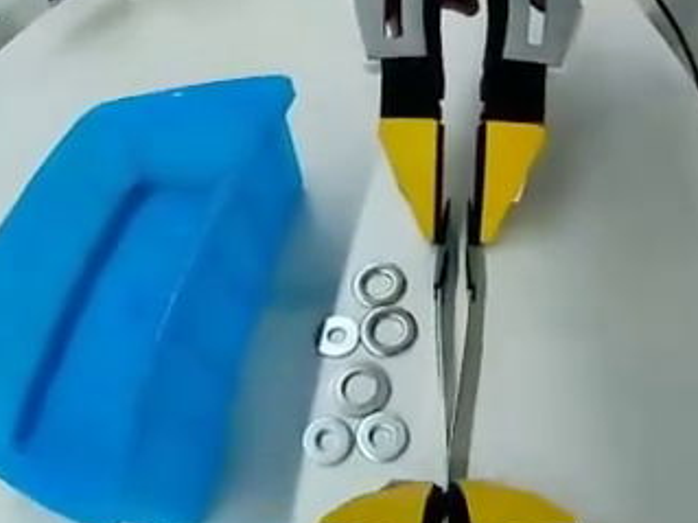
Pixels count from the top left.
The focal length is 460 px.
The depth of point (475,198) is 6.4in.
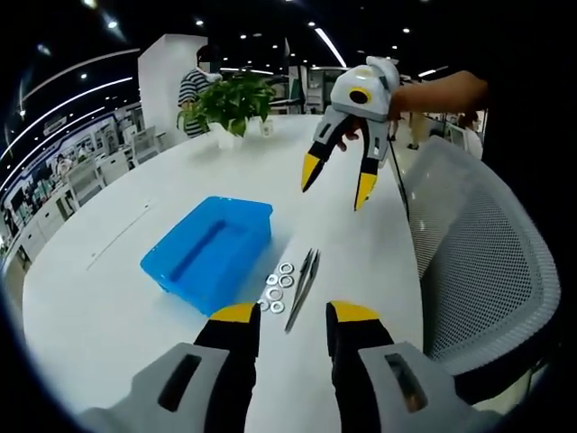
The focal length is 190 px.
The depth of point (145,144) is 78.9in.
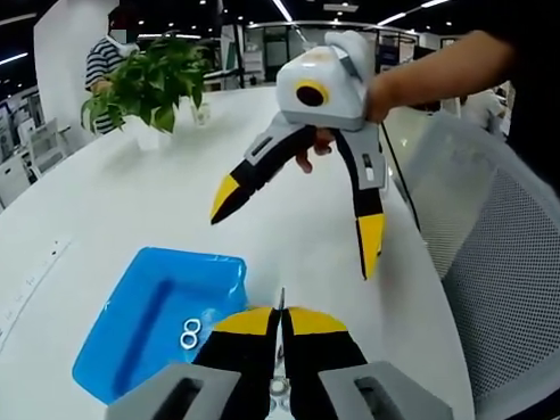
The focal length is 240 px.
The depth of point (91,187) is 18.8in.
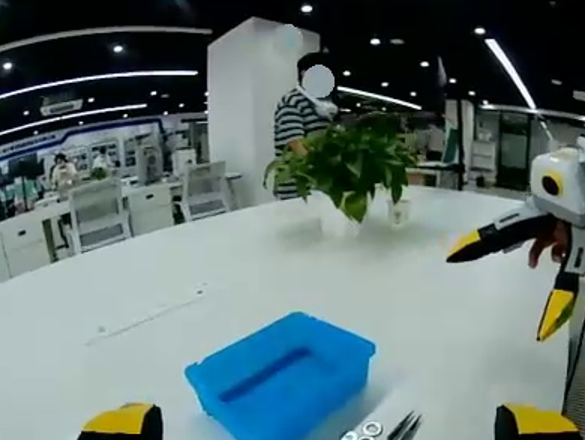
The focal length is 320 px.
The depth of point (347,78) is 199.2in.
